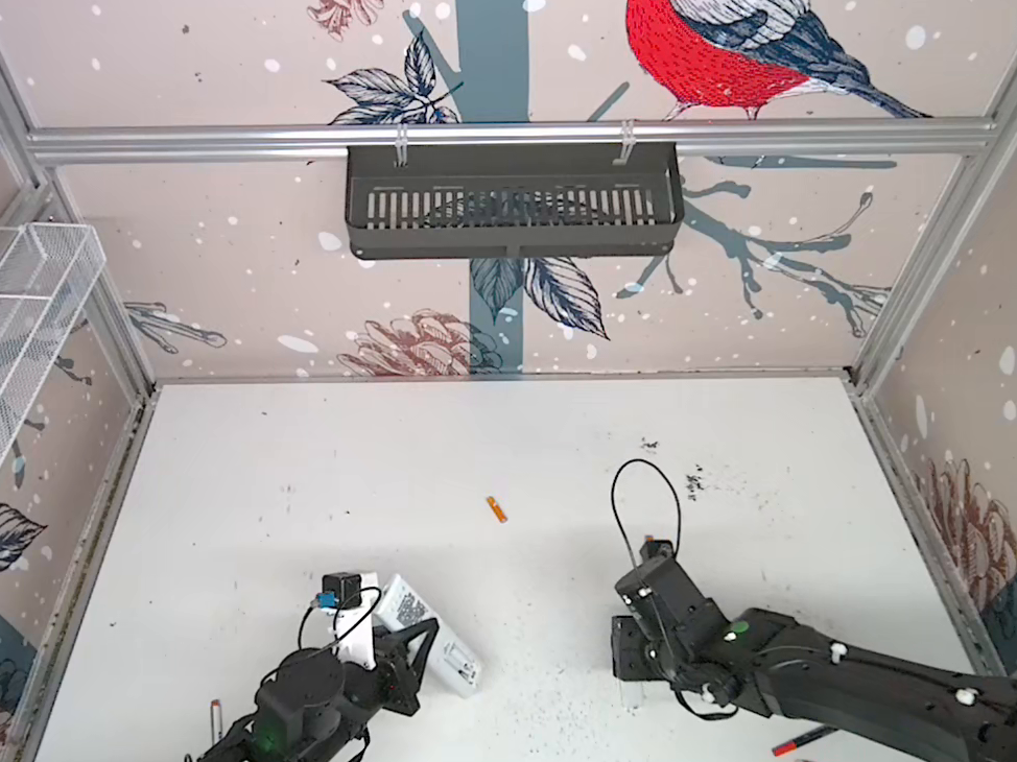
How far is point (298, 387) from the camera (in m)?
1.296
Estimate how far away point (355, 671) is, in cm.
72.7
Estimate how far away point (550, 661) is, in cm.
93.2
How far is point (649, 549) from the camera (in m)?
0.824
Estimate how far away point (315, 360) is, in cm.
127.6
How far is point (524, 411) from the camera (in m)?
1.218
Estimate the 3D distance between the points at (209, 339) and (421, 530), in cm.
49.8
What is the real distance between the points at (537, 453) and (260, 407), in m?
0.449
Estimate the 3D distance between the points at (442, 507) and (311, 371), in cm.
38.0
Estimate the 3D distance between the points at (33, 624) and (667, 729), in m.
0.817
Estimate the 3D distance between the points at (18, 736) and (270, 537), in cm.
38.2
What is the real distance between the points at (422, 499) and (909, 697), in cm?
69.4
